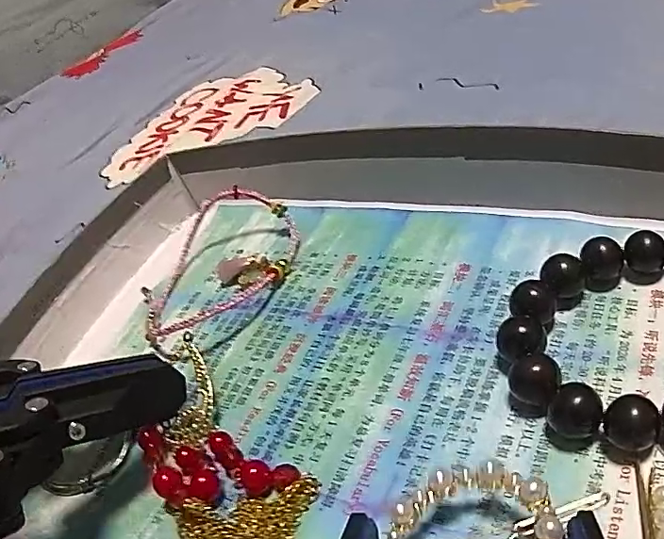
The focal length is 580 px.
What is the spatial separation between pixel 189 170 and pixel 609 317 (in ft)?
0.708

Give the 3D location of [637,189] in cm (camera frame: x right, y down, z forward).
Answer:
(10.3, -3.2, 18.1)

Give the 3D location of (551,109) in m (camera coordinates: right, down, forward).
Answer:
(0.108, -0.087, 0.278)

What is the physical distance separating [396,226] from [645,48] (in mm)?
242

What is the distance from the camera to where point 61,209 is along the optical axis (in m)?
0.375

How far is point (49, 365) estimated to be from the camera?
9.27 inches

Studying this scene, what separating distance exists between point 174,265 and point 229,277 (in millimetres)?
43

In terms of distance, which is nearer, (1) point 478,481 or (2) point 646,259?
(1) point 478,481

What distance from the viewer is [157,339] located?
0.738 ft

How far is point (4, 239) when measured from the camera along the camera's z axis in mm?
382

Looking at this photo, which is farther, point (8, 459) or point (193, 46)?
point (193, 46)

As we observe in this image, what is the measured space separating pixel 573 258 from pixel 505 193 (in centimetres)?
5.0

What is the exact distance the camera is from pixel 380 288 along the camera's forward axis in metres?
0.202

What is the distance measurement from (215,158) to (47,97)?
48.4cm

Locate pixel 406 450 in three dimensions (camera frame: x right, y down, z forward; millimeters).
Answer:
(19, 48, 149)

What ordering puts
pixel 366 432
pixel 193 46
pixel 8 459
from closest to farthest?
pixel 8 459, pixel 366 432, pixel 193 46

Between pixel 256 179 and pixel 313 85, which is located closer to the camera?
pixel 256 179

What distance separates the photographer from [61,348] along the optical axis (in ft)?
0.794

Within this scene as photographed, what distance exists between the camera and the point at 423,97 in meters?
0.329

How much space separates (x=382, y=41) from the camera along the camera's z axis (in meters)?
0.441

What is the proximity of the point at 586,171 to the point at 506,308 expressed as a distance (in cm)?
6.0

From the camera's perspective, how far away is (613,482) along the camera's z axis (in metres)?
0.120

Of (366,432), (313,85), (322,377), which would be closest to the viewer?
(366,432)
